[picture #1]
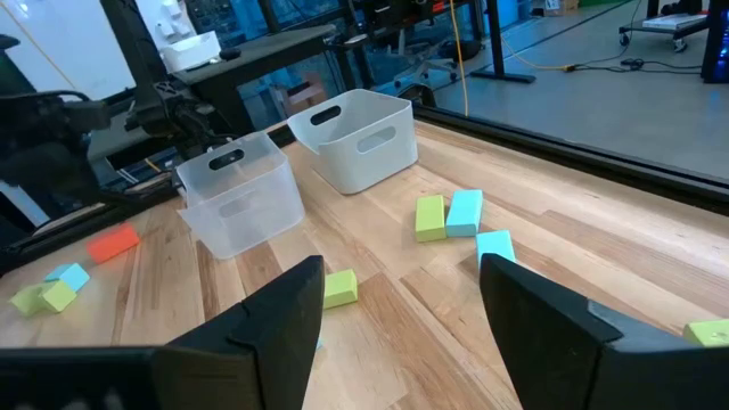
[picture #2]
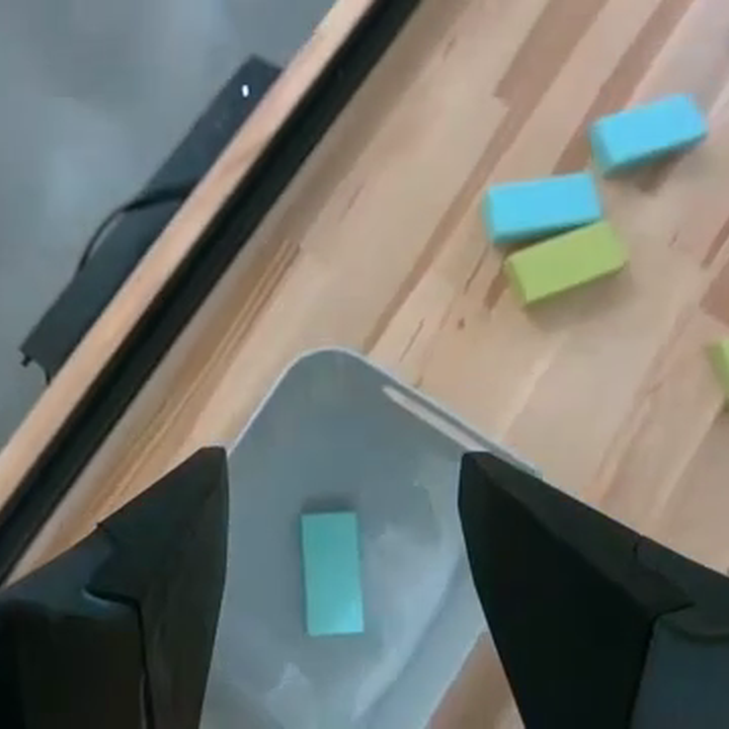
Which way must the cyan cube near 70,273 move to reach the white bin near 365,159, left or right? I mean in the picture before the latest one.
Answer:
Right
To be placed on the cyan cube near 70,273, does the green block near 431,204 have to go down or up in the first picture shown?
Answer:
Down
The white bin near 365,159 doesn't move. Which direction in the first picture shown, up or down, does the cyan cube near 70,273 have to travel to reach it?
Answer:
Up
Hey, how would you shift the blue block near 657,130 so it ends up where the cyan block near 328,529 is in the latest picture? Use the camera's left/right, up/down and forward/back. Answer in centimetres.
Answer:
Left: 19.2 cm, down: 22.2 cm, back: 3.5 cm
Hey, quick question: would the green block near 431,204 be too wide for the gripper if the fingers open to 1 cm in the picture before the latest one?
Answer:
Yes
